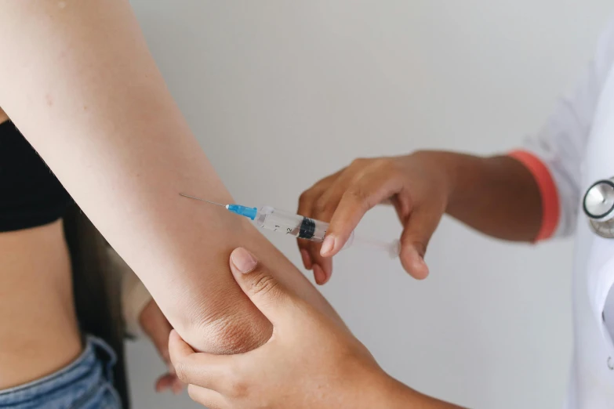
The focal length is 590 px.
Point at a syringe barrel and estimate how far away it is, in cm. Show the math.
Pixel: (291, 224)
Edges: (256, 215), (325, 233)
Apparent size = √((325 − 256)² + (233 − 215)²) = 71 px
Real size ≈ 4.1 cm
Distance from the camera = focal length × real size / apparent size = 590 × 4.1 / 71 = 34.1 cm
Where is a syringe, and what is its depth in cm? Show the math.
Pixel: (299, 226)
Edges: (179, 193), (398, 251)
Apparent size = √((398 − 179)² + (251 − 193)²) = 227 px
Real size ≈ 13.2 cm
Distance from the camera = focal length × real size / apparent size = 590 × 13.2 / 227 = 34.3 cm
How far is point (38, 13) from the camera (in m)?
0.269
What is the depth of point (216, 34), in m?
0.490
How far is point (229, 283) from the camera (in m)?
0.313
